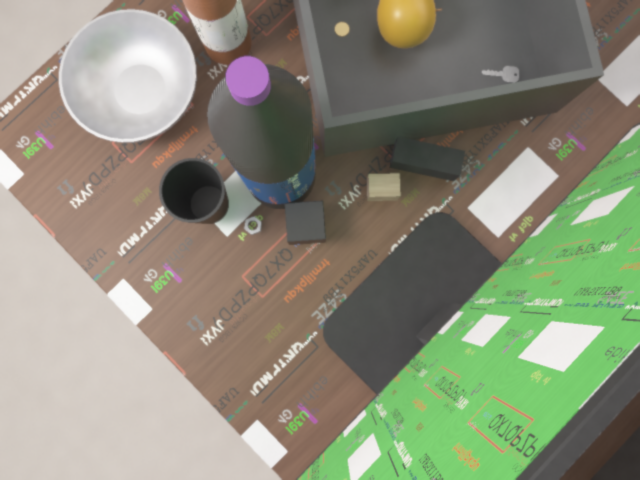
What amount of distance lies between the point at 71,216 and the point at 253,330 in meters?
0.269

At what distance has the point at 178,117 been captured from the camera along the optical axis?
0.656 metres

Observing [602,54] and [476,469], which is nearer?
[476,469]

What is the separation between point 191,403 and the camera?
1.505m

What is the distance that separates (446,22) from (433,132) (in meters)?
0.152

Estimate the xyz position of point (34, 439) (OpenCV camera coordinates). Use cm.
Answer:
(-76.9, 53.7, 149.7)

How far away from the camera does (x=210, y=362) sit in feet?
2.215

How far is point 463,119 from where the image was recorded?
2.137ft

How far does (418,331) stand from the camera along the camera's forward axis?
66.8 centimetres

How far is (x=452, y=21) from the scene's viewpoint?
715 mm

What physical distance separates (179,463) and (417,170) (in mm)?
1168

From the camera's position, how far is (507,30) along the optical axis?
0.713m

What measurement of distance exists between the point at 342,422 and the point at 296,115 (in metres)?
0.391

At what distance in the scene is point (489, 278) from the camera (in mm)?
539

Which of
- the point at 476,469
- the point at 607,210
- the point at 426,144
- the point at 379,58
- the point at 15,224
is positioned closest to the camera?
the point at 476,469

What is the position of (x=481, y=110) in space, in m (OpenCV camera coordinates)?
(0.183, -0.146, 0.628)

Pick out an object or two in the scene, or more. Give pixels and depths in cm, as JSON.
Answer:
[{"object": "bottle", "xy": [265, 130], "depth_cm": 43.1}]
